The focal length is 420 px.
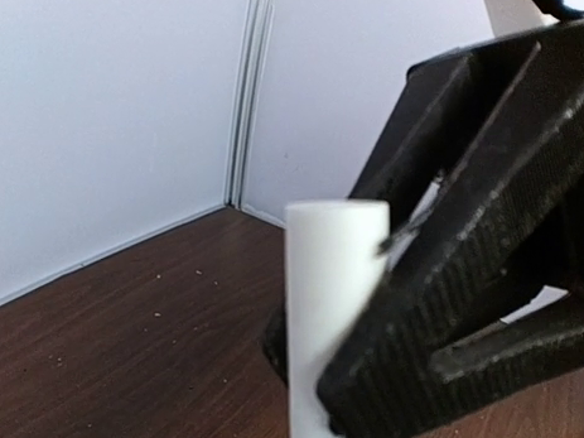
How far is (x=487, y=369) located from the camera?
2.20 inches

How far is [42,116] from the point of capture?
1.573ft

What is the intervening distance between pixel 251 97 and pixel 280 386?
1.846ft

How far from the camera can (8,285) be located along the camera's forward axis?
49.4cm

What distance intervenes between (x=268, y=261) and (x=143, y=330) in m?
0.243

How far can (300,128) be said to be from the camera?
0.769 m

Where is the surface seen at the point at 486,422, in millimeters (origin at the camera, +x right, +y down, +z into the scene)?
(213, 223, 397)

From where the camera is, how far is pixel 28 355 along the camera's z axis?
0.396 meters

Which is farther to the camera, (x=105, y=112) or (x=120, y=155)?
(x=120, y=155)

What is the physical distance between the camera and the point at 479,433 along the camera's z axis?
38.2cm

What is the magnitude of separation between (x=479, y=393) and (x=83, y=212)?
62.6 centimetres

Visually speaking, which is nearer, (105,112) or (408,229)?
(408,229)

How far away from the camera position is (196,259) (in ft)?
2.081

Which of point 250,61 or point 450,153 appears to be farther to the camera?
point 250,61

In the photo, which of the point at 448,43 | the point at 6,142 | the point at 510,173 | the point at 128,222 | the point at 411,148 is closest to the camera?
the point at 510,173

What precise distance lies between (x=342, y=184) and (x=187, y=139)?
0.285 m

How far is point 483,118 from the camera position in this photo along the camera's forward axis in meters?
0.087

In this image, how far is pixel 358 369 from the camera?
0.163 feet

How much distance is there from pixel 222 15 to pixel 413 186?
721 millimetres

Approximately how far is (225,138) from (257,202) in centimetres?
14.7

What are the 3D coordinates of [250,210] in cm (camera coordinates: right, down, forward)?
(-8.5, -1.8, 86.9)

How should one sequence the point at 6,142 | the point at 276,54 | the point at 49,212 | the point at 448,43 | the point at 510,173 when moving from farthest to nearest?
the point at 276,54
the point at 448,43
the point at 49,212
the point at 6,142
the point at 510,173

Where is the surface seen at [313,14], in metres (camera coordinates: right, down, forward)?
(0.032, -0.364, 0.699)
